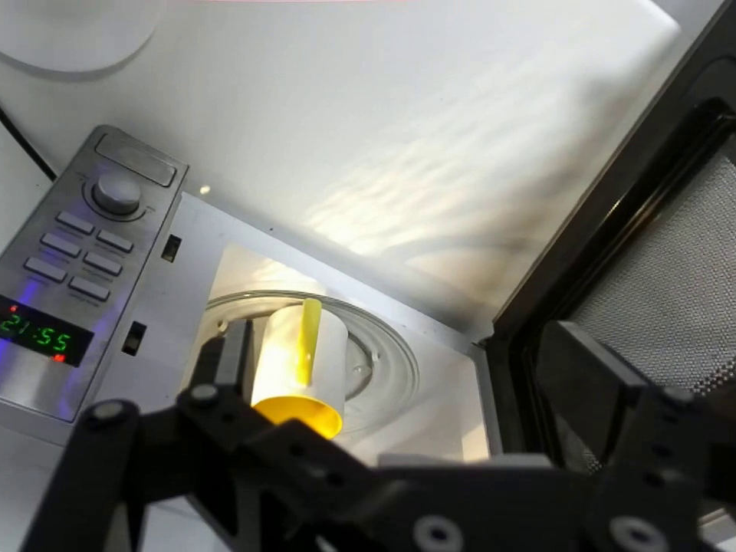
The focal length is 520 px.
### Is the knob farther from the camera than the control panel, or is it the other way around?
The knob.

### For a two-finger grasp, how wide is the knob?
3.2 cm.

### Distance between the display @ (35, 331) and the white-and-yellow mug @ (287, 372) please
20.6 cm.

